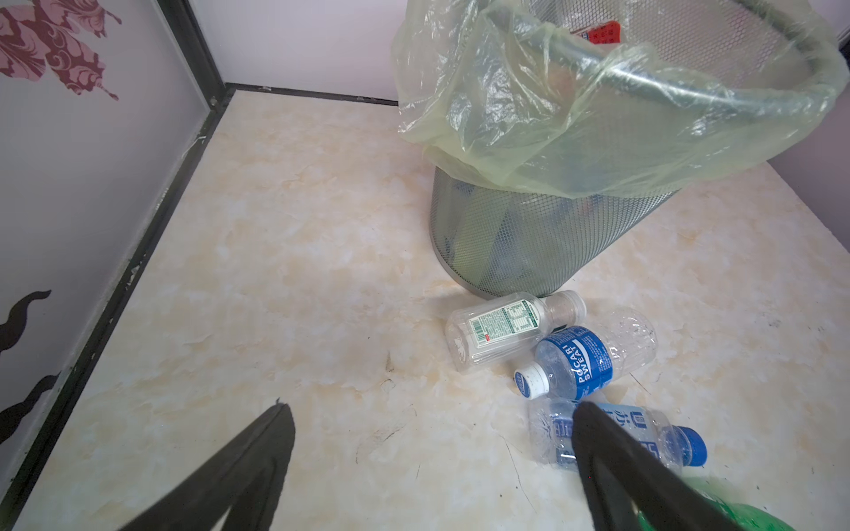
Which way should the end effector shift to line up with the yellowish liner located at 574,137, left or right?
right

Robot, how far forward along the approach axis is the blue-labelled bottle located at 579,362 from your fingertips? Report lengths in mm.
approx. 153 mm

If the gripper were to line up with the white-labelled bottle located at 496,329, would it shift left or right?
right

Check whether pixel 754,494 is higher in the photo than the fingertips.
no

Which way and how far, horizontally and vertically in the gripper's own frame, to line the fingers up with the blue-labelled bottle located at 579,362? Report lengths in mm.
150 mm right / 133 mm down

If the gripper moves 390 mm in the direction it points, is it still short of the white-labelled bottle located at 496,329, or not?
no

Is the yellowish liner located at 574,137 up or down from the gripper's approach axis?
up

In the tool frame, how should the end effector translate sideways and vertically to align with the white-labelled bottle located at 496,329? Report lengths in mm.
71 mm right / 112 mm down

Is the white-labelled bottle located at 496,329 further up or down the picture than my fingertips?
up

